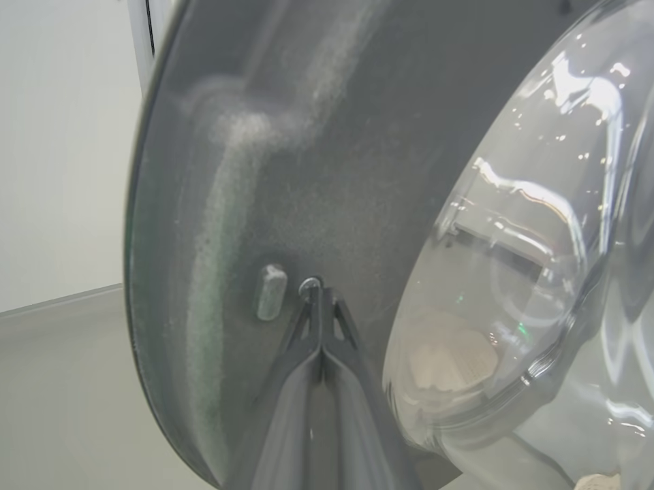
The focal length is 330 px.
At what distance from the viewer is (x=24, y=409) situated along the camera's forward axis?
1.482ft

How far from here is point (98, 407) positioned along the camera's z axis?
1.549ft

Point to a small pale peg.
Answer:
(271, 293)

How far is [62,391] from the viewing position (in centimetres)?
48.7

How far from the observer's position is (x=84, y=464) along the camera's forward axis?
40.1cm

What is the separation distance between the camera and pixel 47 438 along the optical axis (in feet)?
1.398

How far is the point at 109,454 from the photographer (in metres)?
0.418
